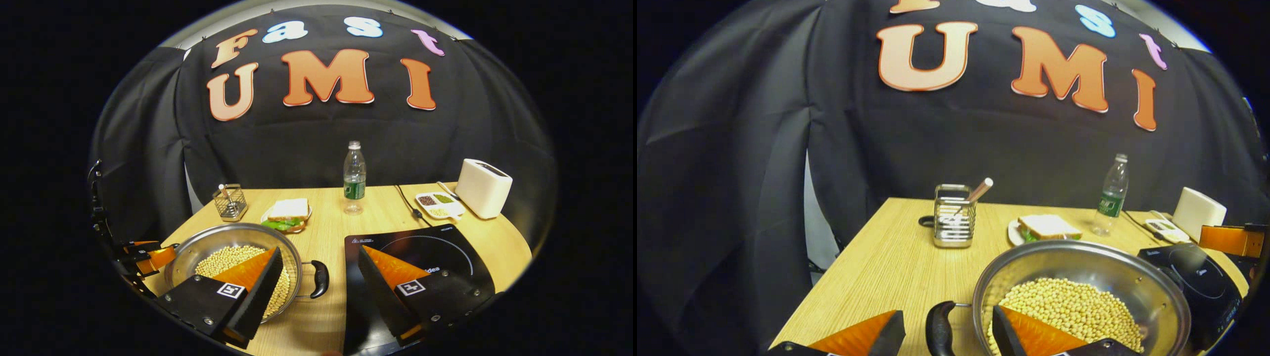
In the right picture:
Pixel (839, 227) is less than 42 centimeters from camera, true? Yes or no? no
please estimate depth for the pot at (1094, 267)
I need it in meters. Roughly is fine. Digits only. 0.24
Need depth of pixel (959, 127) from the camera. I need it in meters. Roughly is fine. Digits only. 0.63
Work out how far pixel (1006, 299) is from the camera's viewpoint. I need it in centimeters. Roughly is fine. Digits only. 21
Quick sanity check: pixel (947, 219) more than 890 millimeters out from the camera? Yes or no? no
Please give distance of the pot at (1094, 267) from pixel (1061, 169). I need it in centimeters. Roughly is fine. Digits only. 47
